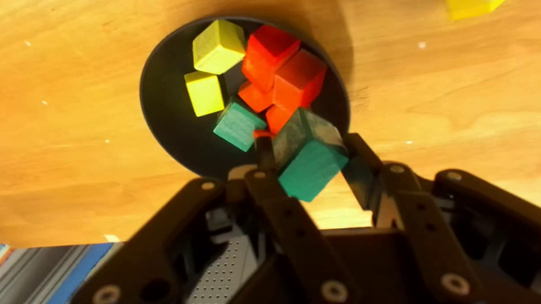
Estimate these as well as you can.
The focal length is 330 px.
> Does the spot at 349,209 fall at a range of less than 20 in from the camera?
yes
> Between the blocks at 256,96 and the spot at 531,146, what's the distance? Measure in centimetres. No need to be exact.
25 cm
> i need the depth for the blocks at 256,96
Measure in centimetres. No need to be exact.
28 cm
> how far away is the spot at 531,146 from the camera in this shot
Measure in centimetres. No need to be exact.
30 cm
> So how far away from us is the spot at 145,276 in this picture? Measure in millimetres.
76 mm
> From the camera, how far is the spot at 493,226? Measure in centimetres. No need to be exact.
10 cm
